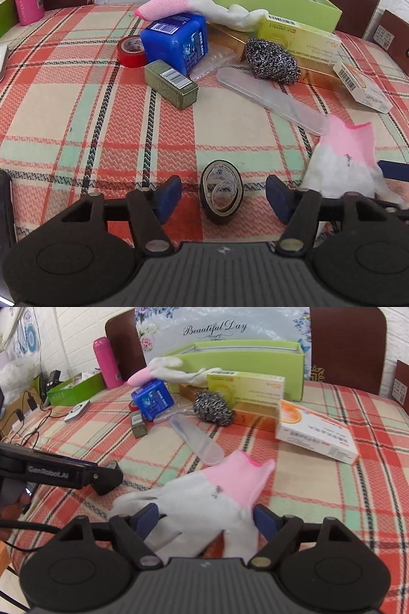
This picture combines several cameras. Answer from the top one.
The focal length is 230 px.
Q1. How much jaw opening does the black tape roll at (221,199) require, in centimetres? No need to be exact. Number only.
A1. 3

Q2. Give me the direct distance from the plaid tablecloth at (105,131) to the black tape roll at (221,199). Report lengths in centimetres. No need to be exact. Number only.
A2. 12

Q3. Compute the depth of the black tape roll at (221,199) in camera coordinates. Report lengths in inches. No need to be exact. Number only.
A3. 6

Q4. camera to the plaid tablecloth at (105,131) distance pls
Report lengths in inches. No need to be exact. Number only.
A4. 7

